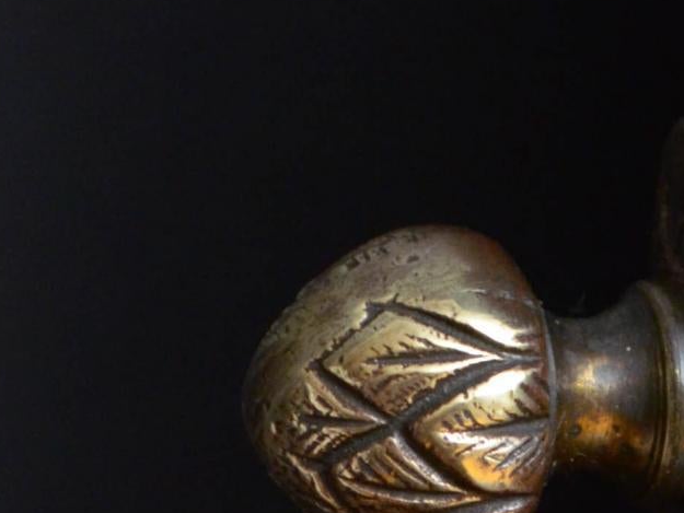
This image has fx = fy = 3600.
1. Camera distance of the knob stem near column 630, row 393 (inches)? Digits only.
13.9
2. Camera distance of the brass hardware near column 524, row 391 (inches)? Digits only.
13.6
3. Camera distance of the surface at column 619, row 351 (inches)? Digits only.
13.9
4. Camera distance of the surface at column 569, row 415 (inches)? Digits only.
13.8
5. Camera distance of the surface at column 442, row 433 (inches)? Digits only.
13.5
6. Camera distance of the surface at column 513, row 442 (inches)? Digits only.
13.6
